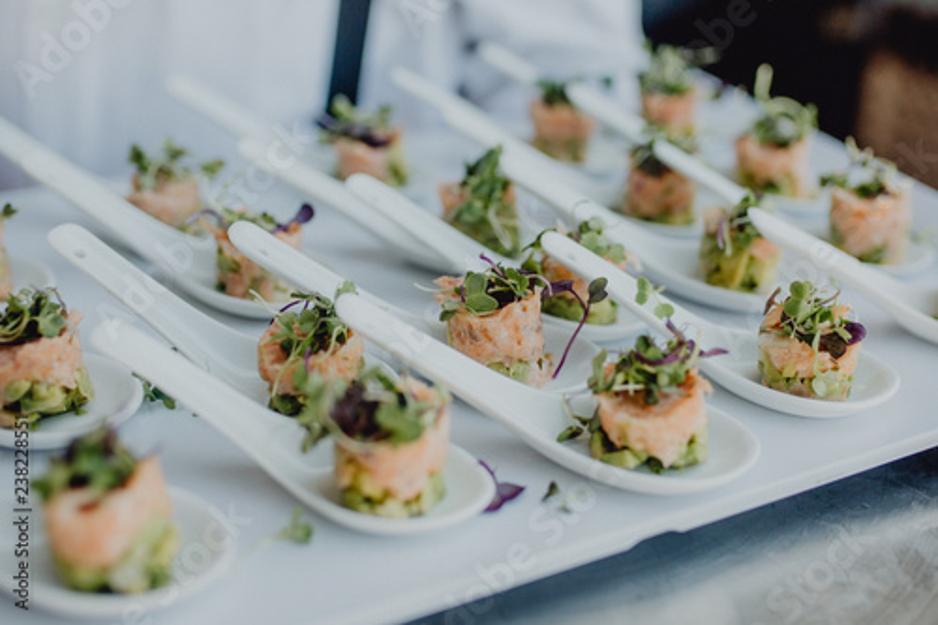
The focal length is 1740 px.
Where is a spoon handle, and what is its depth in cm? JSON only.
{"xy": [445, 365], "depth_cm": 47.4}
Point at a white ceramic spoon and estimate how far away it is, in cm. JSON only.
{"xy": [546, 410], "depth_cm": 48.4}
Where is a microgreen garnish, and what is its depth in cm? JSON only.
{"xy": [513, 291], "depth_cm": 50.7}
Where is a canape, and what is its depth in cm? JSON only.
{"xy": [107, 517], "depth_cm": 39.0}
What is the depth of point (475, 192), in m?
0.60
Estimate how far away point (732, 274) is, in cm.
58.1
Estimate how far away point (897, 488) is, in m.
0.51
